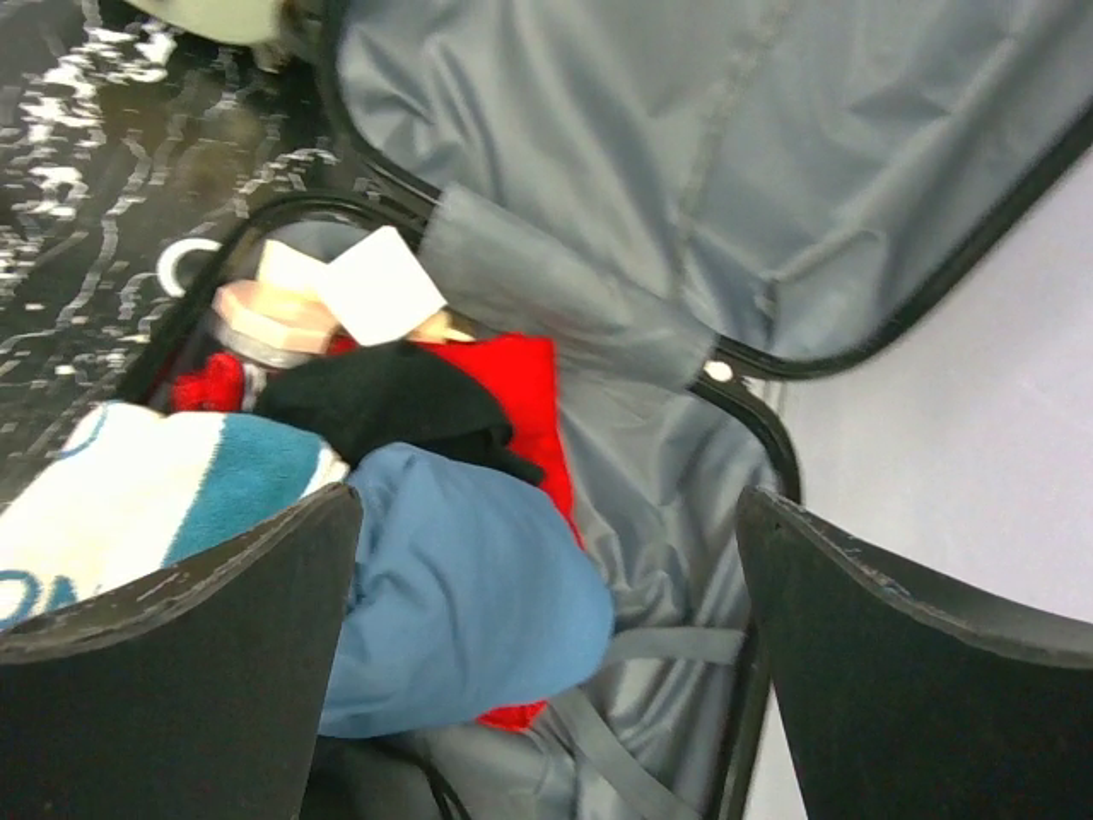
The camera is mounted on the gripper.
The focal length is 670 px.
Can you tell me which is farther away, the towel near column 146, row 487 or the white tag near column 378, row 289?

the white tag

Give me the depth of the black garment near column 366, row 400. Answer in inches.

about 13.9 in

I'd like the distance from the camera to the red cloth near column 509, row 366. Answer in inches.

about 18.2 in

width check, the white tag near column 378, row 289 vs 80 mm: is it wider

no

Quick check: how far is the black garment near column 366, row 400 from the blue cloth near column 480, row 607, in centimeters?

about 12.6 cm

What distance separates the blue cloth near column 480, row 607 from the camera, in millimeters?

about 302 mm

